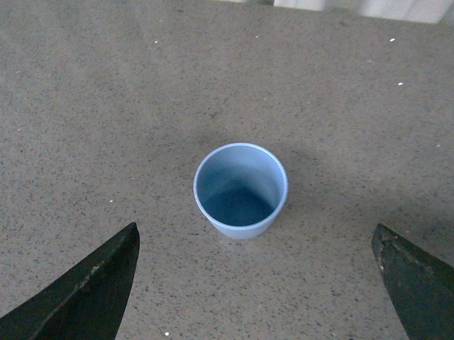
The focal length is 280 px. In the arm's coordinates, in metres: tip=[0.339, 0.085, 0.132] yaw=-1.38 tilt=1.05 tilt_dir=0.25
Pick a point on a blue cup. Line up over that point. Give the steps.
Blue cup: at (240, 180)
Spot straight below the gripper: (253, 301)
Error right in the picture: about -0.010 m
Error up in the picture: about 0.114 m
Picture right, in the arm's axes = (cos(yaw), sin(yaw)) = (cos(-1.38), sin(-1.38)) = (0.190, -0.982)
Picture up, in the arm's axes = (-sin(yaw), cos(yaw)) = (0.982, 0.190)
Move = error right * picture right + error up * picture up = -0.010 * (0.190, -0.982) + 0.114 * (0.982, 0.190) = (0.110, 0.031) m
Goal = tip + move = (0.339, 0.085) + (0.110, 0.031) = (0.449, 0.116) m
Distance to move = sqrt(0.110^2 + 0.031^2) = 0.114 m
Lined up before the move (within 0.02 m)? 0.114 >= 0.02, so no
